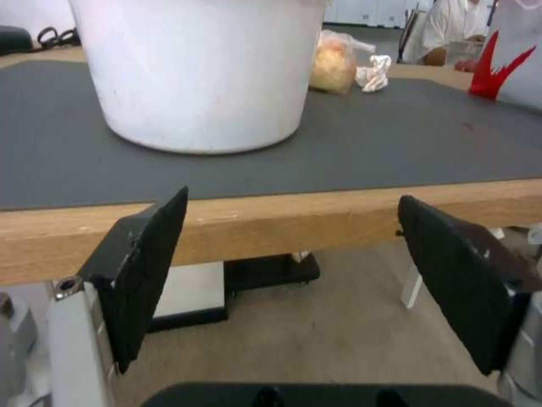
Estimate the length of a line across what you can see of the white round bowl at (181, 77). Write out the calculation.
Real size: about 17.3 cm
Edge pixels: (91, 77), (309, 77)
Apparent size = 309 - 91 = 218 px
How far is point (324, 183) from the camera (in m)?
0.198
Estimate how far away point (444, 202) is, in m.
0.194
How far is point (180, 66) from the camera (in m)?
0.173
